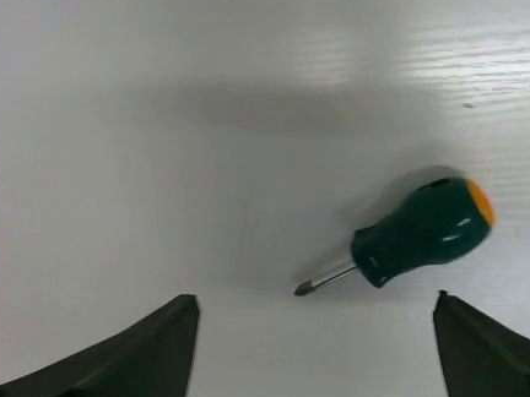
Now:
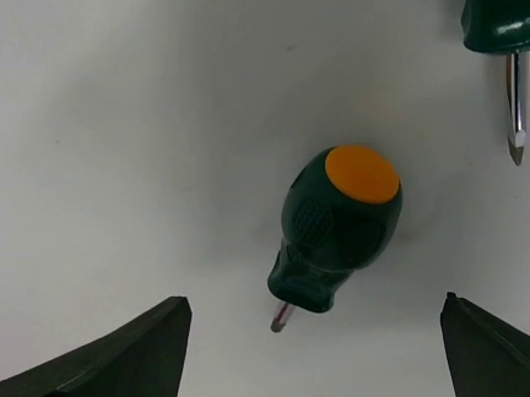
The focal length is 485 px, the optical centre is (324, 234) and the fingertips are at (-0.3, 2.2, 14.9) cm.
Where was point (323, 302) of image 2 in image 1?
[386, 277]
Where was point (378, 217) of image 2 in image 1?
[483, 231]
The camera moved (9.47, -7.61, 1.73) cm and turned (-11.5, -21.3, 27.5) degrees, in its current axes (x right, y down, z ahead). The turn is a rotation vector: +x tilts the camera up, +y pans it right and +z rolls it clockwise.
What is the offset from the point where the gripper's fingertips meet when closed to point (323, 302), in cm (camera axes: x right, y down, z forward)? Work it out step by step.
Match in image 1: (386, 277)
Lens distortion: small
Corrected for the turn = (386, 277) rotated by (11.5, 21.3, -27.5) degrees = (573, 96)
Parallax in x = 573 - 323 = 250 px
Pixels from centre = 573 - 324 = 249 px
Depth = (focal length · move right - pixels from centre · move ahead) / parallax = (485 · 9.47 - 249 · 1.73) / 250 = (4592.95 - 430.77) / 250 = 4162.18 / 250 = 16.6 cm
Right of the camera = (x - centre x) · depth / focal length = (323 - 324) · 16.6 / 485 = 0.0 cm
Down from the camera = (y - centre y) · depth / focal length = (302 - 234) · 16.6 / 485 = 2.3 cm
Offset = (right, down, depth) - fingertips = (0.0, 2.3, 16.6) - (-0.3, 2.2, 14.9) = (0.3, 0.1, 1.7) cm
Is that point where the fingertips would close? maybe
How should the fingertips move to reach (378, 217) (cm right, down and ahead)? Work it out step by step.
Match in image 1: (483, 231)
Lens distortion: small
Corrected for the turn = (483, 231) rotated by (11.5, 21.3, -27.5) degrees = (675, -22)
Parallax in x = 675 - 378 = 297 px
Pixels from centre = 675 - 324 = 351 px
Depth = (focal length · move right - pixels from centre · move ahead) / parallax = (485 · 9.47 - 351 · 1.73) / 297 = (4592.95 - 607.23) / 297 = 3985.72 / 297 = 13.4 cm
Right of the camera = (x - centre x) · depth / focal length = (378 - 324) · 13.4 / 485 = 1.5 cm
Down from the camera = (y - centre y) · depth / focal length = (217 - 234) · 13.4 / 485 = -0.5 cm
Offset = (right, down, depth) - fingertips = (1.5, -0.5, 13.4) - (-0.3, 2.2, 14.9) = (1.8, -2.7, -1.5) cm
Is that point where the fingertips would close? no
